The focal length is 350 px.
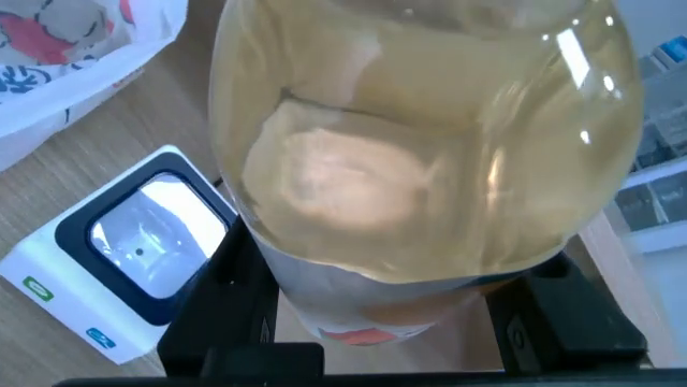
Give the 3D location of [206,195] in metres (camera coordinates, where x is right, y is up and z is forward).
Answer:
(-0.111, -0.003, 0.286)

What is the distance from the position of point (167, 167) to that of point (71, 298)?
0.350 feet

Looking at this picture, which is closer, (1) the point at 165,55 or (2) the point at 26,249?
(2) the point at 26,249

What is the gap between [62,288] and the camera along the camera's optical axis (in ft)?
0.694

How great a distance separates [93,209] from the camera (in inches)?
9.05

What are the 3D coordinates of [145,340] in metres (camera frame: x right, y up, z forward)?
(-0.129, -0.097, 0.226)

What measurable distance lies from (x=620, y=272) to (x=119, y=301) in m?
0.387

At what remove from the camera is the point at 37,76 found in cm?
26.8

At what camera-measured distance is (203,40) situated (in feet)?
1.301

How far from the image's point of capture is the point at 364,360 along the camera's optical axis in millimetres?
402

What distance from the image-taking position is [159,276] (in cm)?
24.4

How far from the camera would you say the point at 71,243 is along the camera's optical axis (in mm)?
214

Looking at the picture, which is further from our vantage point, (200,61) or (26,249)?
(200,61)

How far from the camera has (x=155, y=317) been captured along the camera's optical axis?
0.762ft

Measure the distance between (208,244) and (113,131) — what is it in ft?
0.428

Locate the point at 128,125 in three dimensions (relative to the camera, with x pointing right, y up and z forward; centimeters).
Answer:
(-18.9, 5.8, 30.5)

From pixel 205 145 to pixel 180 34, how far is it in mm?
132

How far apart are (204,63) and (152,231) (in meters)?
0.219

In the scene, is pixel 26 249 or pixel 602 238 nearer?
pixel 26 249

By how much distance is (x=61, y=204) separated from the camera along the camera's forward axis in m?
0.254

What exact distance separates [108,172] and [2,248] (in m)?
0.084
